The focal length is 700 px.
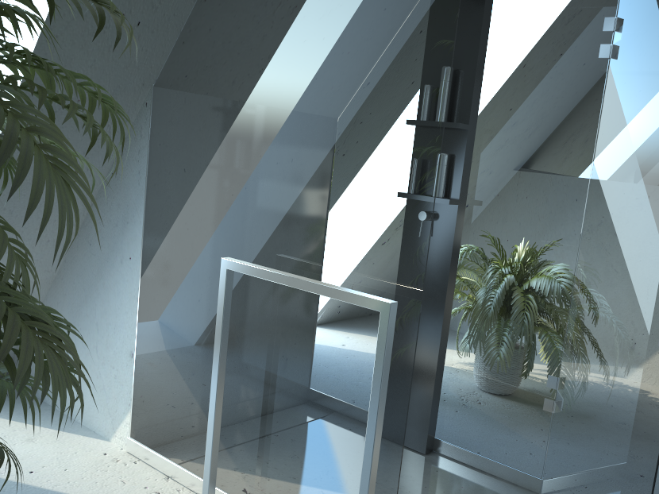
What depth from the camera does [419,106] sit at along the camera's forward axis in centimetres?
178

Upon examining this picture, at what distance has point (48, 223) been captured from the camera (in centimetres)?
274

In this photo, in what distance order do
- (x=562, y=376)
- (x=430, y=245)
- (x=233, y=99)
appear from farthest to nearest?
(x=430, y=245) > (x=562, y=376) > (x=233, y=99)

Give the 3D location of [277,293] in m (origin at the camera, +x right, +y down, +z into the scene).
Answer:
(-0.16, 0.14, 2.13)

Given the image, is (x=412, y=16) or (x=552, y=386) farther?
(x=552, y=386)

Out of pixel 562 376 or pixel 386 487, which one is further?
pixel 562 376

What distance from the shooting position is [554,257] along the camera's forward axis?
260 cm

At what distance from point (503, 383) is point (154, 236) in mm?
1448

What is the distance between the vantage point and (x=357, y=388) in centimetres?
194

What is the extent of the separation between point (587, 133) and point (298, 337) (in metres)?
1.29

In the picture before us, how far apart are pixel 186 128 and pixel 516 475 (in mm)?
1801

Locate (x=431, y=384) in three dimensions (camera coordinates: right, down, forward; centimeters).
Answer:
(42, 57, 290)

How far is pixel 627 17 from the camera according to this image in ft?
7.51

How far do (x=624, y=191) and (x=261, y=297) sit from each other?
3.76ft

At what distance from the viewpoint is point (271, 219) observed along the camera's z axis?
84.4 inches

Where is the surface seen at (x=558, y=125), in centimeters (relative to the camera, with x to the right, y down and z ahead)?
(84, -45, 257)

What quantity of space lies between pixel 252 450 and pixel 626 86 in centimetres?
165

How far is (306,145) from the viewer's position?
204cm

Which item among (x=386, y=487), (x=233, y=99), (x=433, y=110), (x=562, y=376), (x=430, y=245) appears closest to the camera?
(x=433, y=110)

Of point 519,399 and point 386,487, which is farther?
point 519,399

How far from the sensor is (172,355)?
249cm

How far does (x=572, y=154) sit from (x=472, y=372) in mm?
947

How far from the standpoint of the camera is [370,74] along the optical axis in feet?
6.17
